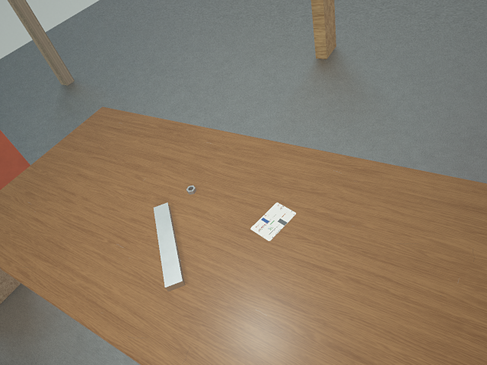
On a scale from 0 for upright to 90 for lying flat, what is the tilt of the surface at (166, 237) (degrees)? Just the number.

90

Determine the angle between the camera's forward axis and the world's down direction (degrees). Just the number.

46

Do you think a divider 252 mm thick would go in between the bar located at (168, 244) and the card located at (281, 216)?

No

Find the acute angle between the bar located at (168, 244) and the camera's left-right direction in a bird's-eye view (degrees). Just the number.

74

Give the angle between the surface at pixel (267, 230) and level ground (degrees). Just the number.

0

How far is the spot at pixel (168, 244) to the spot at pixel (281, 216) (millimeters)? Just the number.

240

